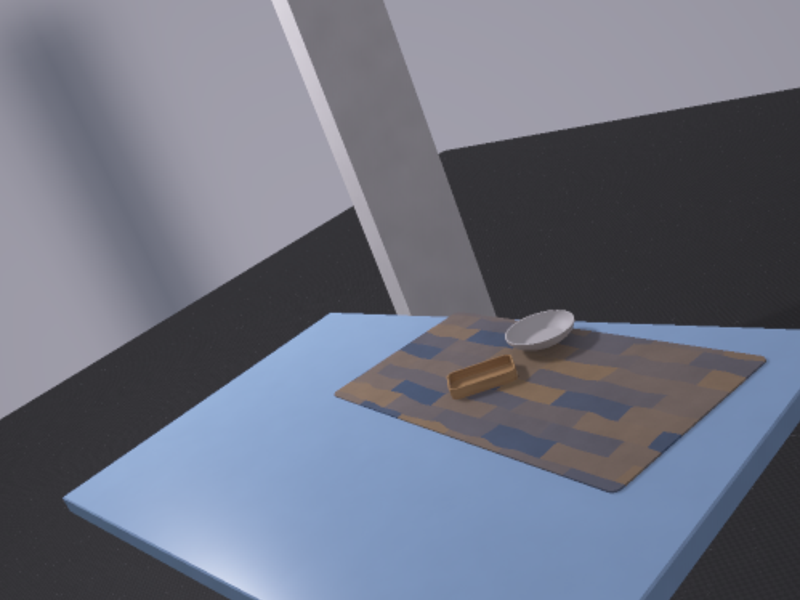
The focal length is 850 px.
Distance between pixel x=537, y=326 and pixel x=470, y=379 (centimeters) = 12.8
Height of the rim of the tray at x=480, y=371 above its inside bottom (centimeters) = 1.2
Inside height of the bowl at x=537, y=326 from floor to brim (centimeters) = 1.7
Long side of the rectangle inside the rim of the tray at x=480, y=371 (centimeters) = 8.2
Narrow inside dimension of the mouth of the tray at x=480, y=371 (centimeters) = 4.7
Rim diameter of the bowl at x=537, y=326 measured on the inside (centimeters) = 8.8
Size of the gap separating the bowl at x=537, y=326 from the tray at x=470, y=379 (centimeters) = 1.3
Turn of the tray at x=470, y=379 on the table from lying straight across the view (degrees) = 0
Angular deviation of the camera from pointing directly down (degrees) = 71
